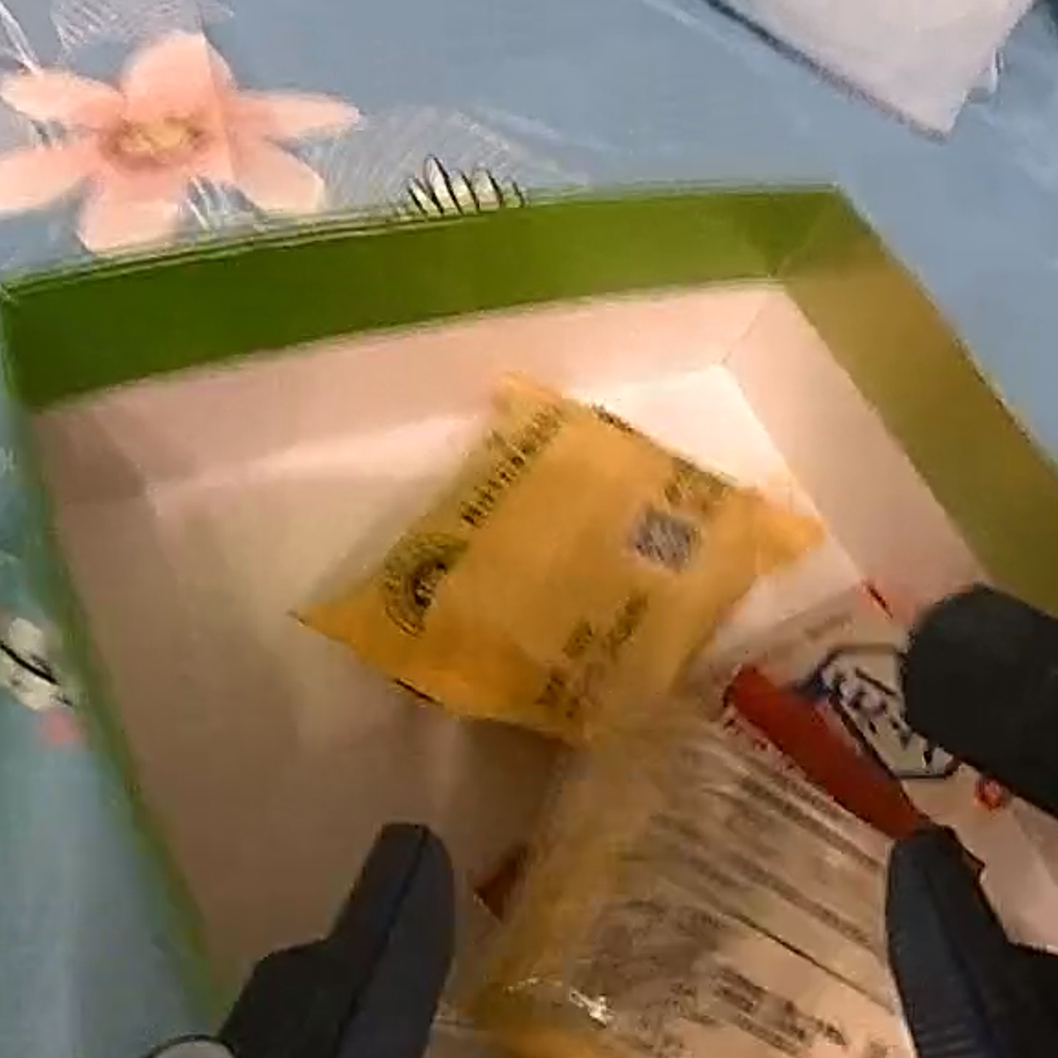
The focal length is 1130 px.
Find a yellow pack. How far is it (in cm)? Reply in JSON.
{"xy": [561, 555], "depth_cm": 22.0}
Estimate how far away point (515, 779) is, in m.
0.226
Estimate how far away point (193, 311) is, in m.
0.188
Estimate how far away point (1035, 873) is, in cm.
26.6
